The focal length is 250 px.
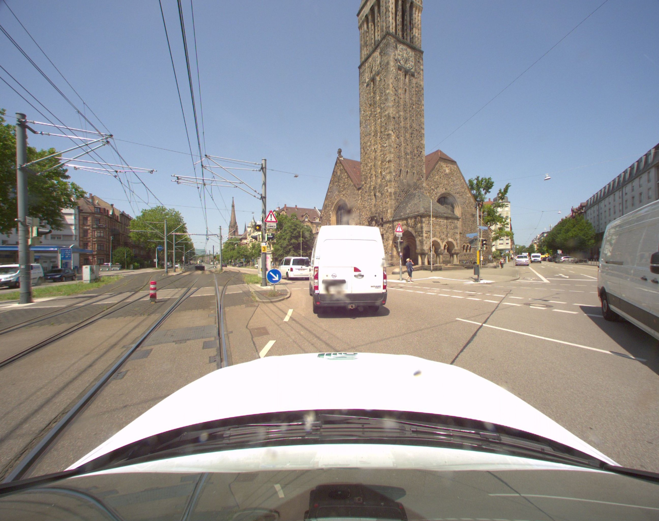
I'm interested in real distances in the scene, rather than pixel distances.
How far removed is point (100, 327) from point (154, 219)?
89944 millimetres

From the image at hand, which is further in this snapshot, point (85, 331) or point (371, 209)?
point (371, 209)

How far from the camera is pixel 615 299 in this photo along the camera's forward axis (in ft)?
17.4

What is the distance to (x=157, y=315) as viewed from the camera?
712cm

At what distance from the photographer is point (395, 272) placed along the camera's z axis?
84.6ft

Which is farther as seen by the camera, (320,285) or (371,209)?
(371,209)

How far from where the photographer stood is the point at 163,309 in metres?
8.09

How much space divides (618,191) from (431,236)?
187 ft

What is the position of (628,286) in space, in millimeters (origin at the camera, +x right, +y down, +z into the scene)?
(5486, 511, 4599)

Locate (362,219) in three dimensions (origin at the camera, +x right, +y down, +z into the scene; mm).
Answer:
(4533, -6328, 39976)

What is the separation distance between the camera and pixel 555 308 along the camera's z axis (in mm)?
7741

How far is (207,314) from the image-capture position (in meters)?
7.19

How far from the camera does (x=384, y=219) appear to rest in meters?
35.2

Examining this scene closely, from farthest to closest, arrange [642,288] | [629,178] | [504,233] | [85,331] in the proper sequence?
[504,233] > [629,178] > [85,331] > [642,288]

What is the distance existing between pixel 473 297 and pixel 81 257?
9189 cm

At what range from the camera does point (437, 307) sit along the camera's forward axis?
26.0 feet

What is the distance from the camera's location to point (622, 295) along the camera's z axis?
5.03 metres

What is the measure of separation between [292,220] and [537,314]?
169ft

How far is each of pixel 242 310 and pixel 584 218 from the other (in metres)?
96.0

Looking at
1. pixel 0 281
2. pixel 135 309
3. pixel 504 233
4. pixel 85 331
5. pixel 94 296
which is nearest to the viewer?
pixel 85 331

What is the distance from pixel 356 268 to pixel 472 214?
47081 millimetres

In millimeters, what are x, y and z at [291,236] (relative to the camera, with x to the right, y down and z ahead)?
(-9260, -4943, 53826)

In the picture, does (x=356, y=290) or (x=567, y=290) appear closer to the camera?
(x=356, y=290)
